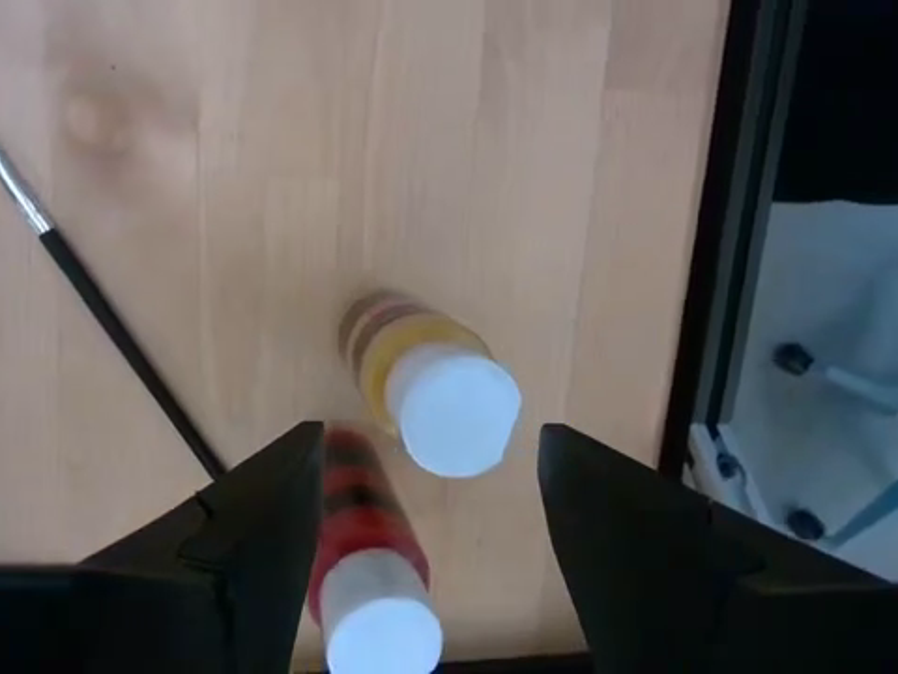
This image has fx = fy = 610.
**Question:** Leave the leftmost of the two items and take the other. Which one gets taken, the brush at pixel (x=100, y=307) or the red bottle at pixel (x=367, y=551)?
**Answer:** The red bottle

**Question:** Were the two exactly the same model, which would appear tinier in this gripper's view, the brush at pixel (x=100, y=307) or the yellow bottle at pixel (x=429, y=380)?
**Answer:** The brush

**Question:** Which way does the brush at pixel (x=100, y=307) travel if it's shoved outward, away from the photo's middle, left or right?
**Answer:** Left

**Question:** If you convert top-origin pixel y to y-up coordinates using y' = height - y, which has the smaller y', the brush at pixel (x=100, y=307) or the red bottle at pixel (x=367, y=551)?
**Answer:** The red bottle

